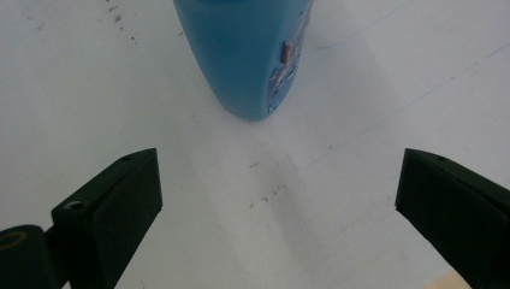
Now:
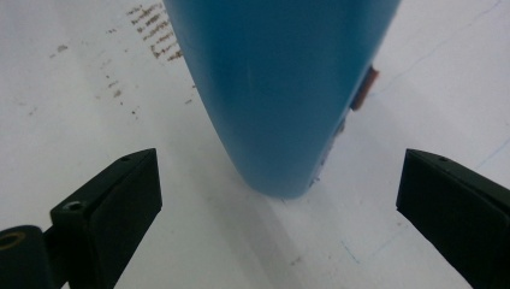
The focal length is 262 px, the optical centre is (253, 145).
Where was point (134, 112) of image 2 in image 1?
[133, 38]
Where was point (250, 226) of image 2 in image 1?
[223, 139]
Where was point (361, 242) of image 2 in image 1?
[301, 157]
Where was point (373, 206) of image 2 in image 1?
[315, 133]
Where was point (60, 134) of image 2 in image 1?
[69, 50]
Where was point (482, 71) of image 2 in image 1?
[424, 36]
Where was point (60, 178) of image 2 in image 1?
[73, 89]
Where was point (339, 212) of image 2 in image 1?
[290, 135]
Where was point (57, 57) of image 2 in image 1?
out of view
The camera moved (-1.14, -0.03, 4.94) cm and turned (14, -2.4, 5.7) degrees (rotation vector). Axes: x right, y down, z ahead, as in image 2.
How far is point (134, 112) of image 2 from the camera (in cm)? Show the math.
In image 1: (133, 38)
Lens distortion: small
With the camera's turn undone = (133, 38) rotated by (-14, 2.4, -5.7) degrees = (146, 119)
Shift in x = 146 − 134 = 12 px
Pixels from centre = 146 − 253 = -107 px
Depth = (focal length × move right − pixels from centre × move ahead) / shift = (262 × (-1.14) − (-107) × 4.94) / 12 = (-298.68 − (-528.58)) / 12 = 229.9 / 12 = 19.2 cm
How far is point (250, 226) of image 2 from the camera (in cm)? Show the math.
In image 1: (223, 139)
Lens distortion: small
With the camera's turn undone = (223, 139) rotated by (-14, 2.4, -5.7) degrees = (236, 206)
Shift in y = 206 − 226 = -20 px
Pixels from centre = 206 − 145 = 61 px
Depth = (focal length × move down − pixels from centre × move ahead) / shift = (262 × (-0.03) − 61 × 4.94) / (-20) = (-7.86 − 301.34) / (-20) = -309.2 / (-20) = 15.5 cm
